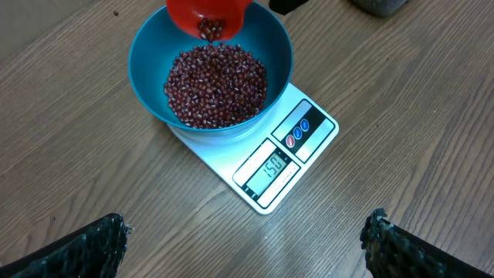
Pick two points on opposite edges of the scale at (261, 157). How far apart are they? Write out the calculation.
Real size ≈ 15.1 cm
Opposite edges: (216, 173), (296, 88)
Size in pixels = √((296 - 216)² + (173 - 88)²) = 117 px
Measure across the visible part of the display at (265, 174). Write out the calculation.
Real size ≈ 5.2 cm
Opposite edges: (252, 190), (280, 158)
Size in pixels = √((280 - 252)² + (190 - 158)²) = 43 px
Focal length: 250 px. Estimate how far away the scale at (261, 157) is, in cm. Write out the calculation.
Distance = focal length · real size / size in pixels = 250 · 15.1 / 117 = 32.3 cm
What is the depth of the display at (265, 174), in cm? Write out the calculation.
Distance = focal length · real size / size in pixels = 250 · 5.2 / 43 = 30.2 cm
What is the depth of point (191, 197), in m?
0.310
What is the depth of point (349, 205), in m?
0.305
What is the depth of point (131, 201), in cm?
30.8
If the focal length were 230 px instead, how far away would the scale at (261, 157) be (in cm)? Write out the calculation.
Distance = focal length · real size / size in pixels = 230 · 15.1 / 117 = 29.7 cm
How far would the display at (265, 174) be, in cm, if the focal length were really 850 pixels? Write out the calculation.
Distance = focal length · real size / size in pixels = 850 · 5.2 / 43 = 102.8 cm
